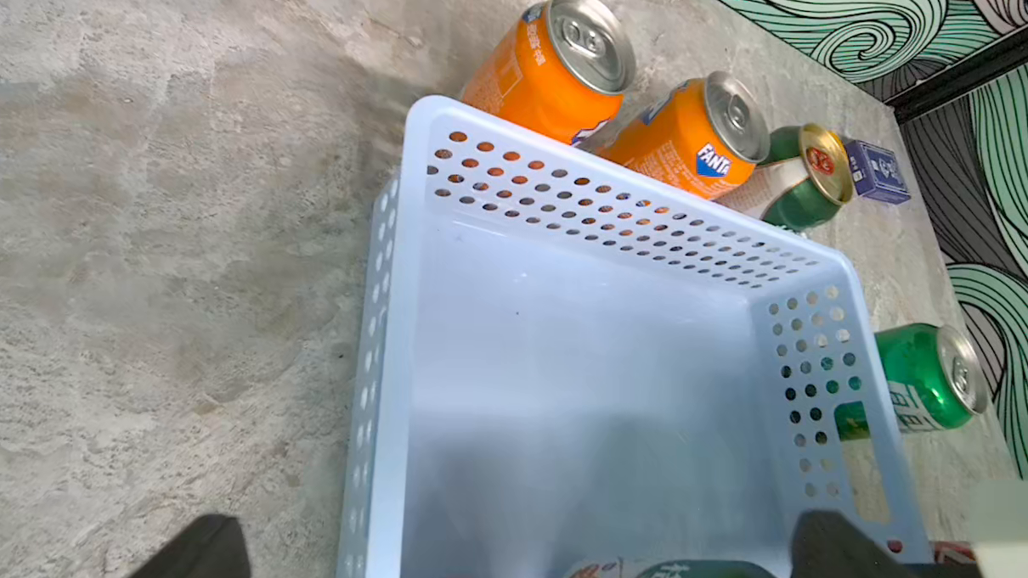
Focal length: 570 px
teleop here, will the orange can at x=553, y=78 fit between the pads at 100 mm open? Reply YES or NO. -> YES
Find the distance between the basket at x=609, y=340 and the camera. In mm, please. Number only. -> 358
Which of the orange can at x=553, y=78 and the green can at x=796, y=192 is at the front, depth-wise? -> orange can
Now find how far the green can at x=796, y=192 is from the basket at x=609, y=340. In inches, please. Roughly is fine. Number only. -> 6
